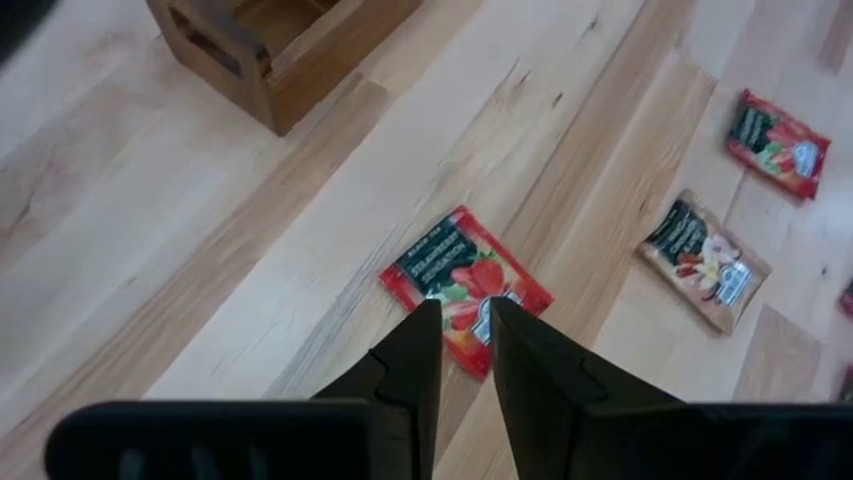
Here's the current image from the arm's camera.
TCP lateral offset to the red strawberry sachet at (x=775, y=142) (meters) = 0.24 right
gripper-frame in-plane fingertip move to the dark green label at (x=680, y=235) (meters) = 0.15 right; 0.03 down
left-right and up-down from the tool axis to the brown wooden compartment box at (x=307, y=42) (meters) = 0.07 left; 0.08 up
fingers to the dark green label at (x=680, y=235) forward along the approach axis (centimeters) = 16
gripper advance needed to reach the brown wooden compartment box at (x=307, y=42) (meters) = 0.13
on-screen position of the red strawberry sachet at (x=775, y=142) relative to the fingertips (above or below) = above
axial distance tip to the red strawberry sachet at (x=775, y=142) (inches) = 9
